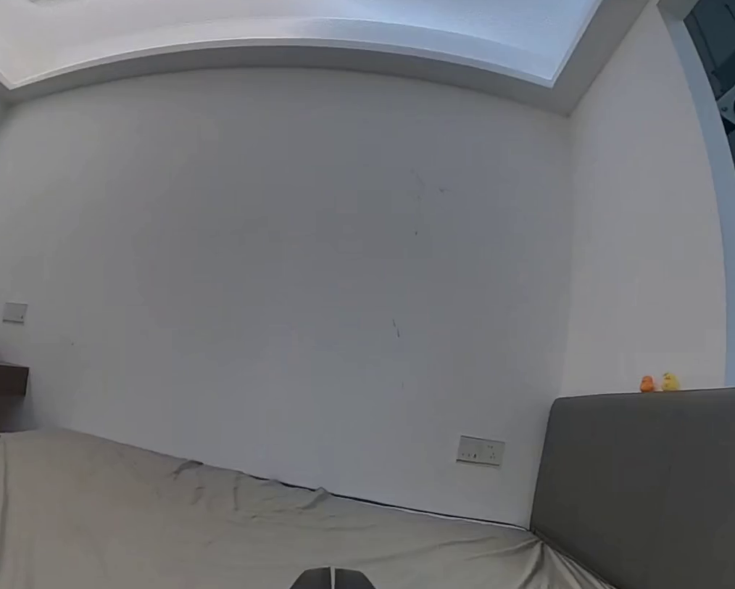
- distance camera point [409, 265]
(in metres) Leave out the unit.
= 1.563
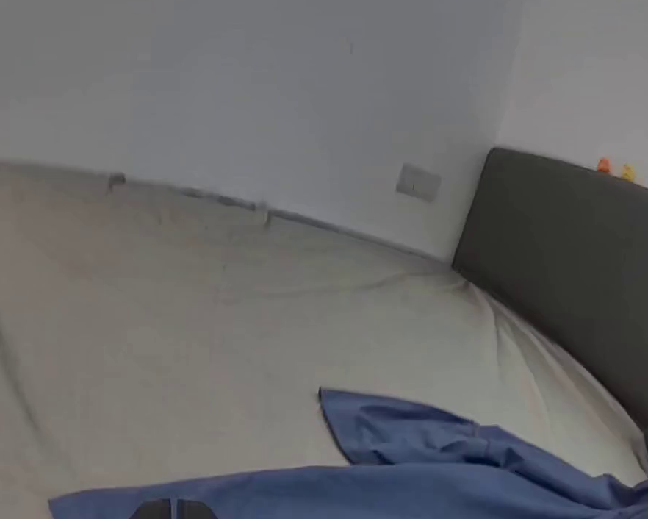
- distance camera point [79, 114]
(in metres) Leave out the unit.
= 1.143
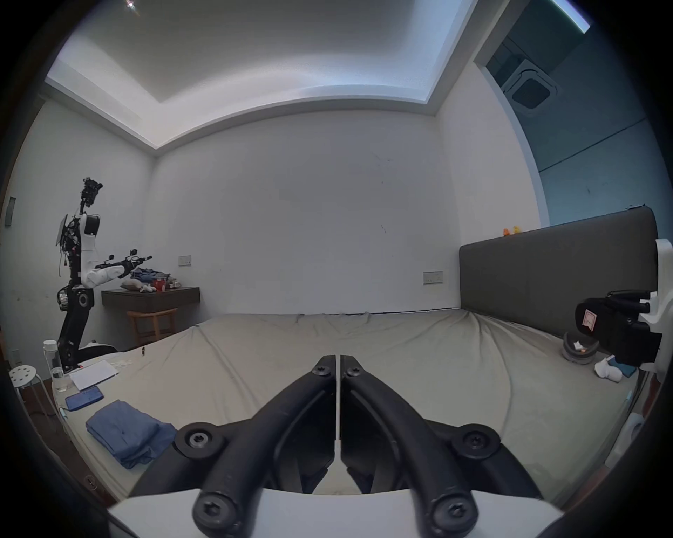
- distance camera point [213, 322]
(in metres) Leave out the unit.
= 1.195
